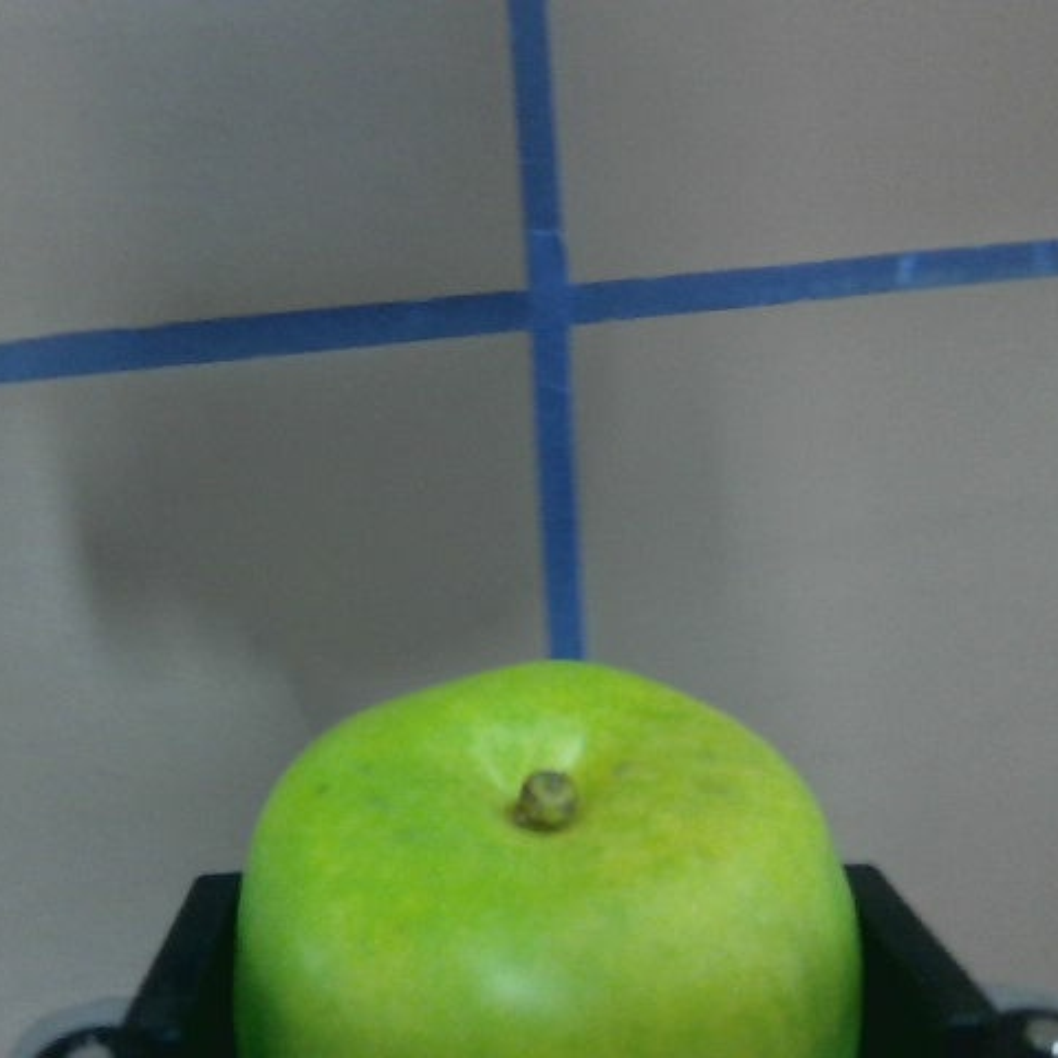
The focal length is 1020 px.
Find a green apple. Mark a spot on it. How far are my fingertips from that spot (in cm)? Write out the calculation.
Where the fingertips would meet: at (530, 899), depth ≈ 16.0 cm
Green apple: at (545, 858), depth ≈ 13.1 cm
Forward = object depth - fingertip depth = 13.1 - 16.0 = -2.9 cm
Right of the fingertips ≈ 0.0 cm
Down from the fingertips ≈ -1.6 cm
Distance = √(forward² + right² + down²) = √((-2.9)² + 0.0² + (-1.6)²) = 3.3 cm
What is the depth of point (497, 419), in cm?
24.9
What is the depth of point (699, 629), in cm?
26.5
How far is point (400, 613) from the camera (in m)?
0.249
